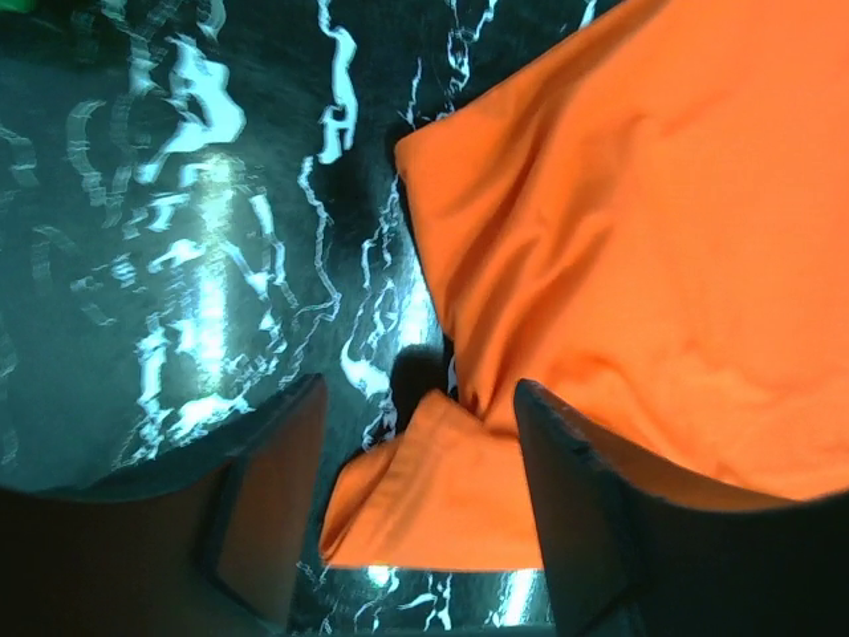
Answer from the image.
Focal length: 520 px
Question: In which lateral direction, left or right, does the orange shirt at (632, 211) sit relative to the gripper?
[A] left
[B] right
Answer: [B] right

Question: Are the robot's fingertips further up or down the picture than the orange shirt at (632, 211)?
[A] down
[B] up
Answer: [A] down

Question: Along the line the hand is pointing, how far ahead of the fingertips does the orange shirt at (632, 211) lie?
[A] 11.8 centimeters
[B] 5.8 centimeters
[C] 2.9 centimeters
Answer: [A] 11.8 centimeters

